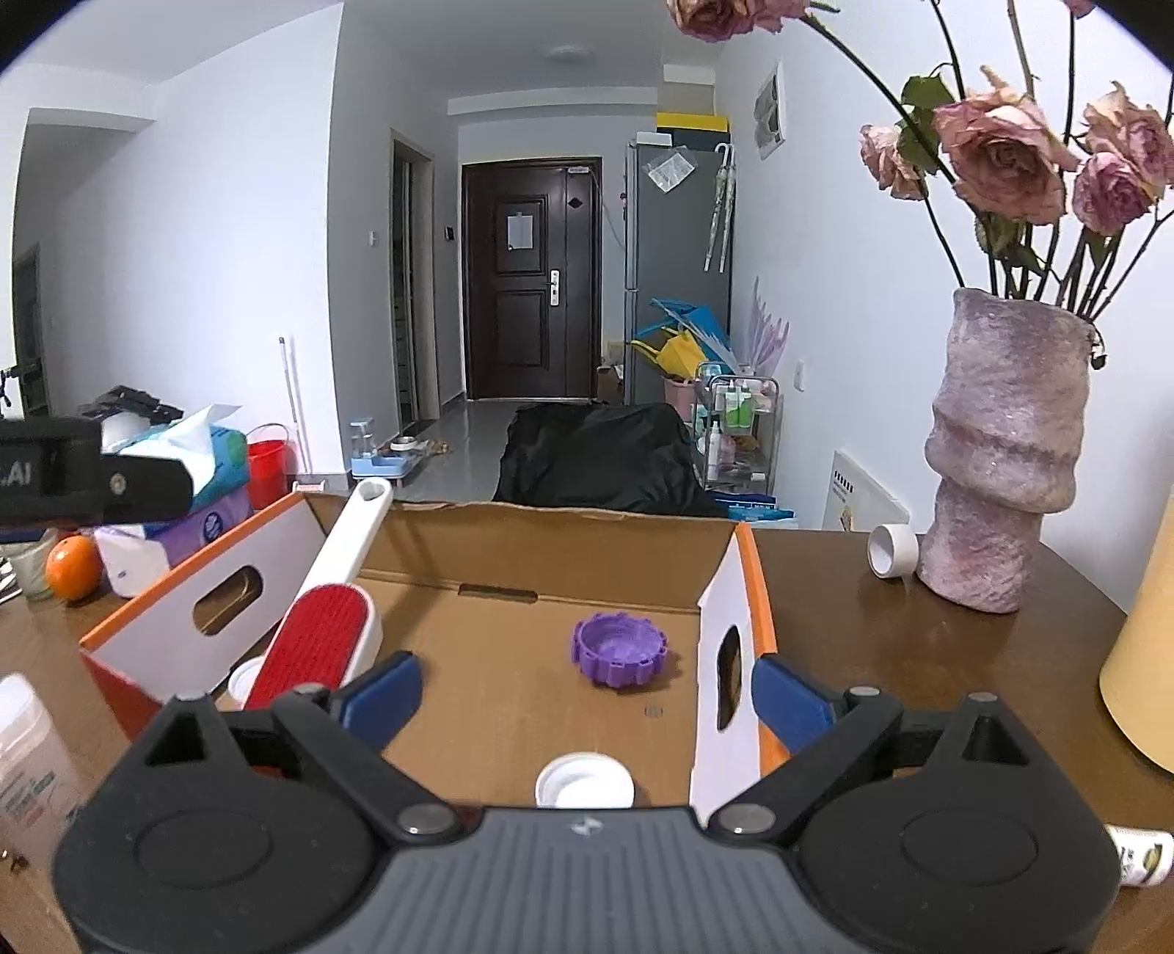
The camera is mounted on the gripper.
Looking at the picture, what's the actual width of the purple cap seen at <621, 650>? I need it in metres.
Approx. 0.054 metres.
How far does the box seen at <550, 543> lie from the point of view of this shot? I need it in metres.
Approx. 0.364 metres.
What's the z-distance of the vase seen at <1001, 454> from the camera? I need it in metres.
Approx. 0.302 metres.
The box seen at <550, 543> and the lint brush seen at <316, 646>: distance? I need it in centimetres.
Approx. 16.9 centimetres.
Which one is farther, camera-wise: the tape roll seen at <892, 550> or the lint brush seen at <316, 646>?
The tape roll.
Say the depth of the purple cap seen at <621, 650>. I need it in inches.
Approx. 11.8 inches.
